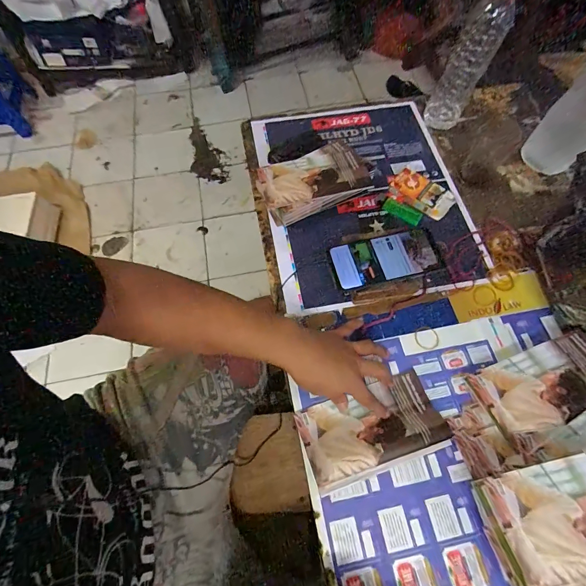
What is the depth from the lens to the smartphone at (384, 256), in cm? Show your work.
Opposite edges: (333, 272), (435, 247)
Physical size across the view ≈ 15.0 cm
Size in the image = √((435 - 333)² + (272 - 247)²) = 105 px
Focal length ≈ 340 px
Depth = focal length · physical size / size in the image = 340 · 15.0 / 105 = 48.6 cm
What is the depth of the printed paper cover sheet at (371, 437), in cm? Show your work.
Opposite edges: (305, 450), (429, 400)
Physical size across the view ≈ 16.9 cm
Size in the image = √((429 - 305)² + (450 - 400)²) = 134 px
Depth = focal length · physical size / size in the image = 340 · 16.9 / 134 = 42.9 cm
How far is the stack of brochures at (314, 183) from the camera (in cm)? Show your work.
Opposite edges: (267, 209), (369, 163)
Physical size across the view ≈ 19.1 cm
Size in the image = √((369 - 267)² + (209 - 163)²) = 112 px
Depth = focal length · physical size / size in the image = 340 · 19.1 / 112 = 58.0 cm
